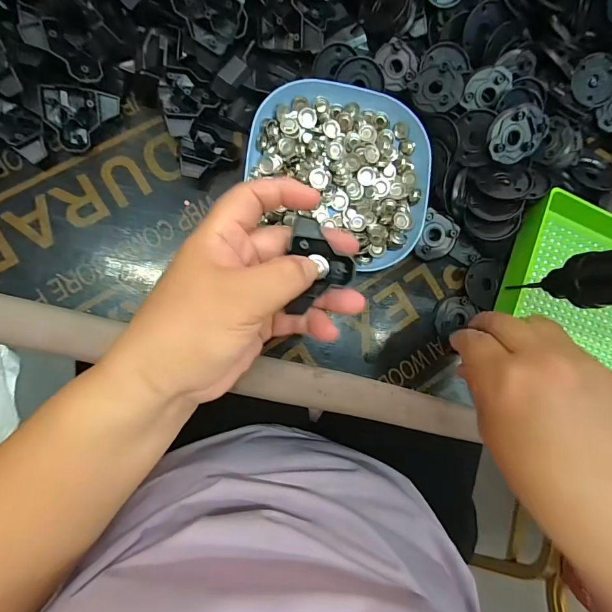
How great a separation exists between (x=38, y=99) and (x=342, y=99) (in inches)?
8.69

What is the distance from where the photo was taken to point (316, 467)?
0.346 m

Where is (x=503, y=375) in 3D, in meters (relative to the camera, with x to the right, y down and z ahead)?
(0.110, 0.038, 0.210)

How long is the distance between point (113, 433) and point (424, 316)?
0.780ft

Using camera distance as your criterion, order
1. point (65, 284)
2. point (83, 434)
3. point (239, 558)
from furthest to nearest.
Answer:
point (65, 284)
point (239, 558)
point (83, 434)

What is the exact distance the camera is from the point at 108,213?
11.66 inches

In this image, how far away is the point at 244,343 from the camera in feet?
0.655

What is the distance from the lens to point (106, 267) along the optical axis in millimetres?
294

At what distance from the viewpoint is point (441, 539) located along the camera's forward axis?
0.354 metres

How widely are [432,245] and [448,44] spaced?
167 mm

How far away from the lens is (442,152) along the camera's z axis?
30.3 cm

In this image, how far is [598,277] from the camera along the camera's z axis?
0.217 m

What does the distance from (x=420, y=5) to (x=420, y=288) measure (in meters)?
0.234

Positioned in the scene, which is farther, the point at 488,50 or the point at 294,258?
the point at 488,50

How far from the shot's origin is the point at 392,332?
1.049 ft

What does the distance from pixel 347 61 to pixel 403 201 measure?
120mm

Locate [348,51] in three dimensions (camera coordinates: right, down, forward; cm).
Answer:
(3.5, -20.5, 30.2)

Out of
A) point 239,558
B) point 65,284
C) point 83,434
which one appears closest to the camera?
point 83,434

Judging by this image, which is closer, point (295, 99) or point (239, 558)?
point (239, 558)

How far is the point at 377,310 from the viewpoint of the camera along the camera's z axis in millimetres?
320

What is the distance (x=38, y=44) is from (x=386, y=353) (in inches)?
13.00

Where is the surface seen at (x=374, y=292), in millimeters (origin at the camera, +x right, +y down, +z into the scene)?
(58, -12, 319)

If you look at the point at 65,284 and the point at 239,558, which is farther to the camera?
the point at 65,284
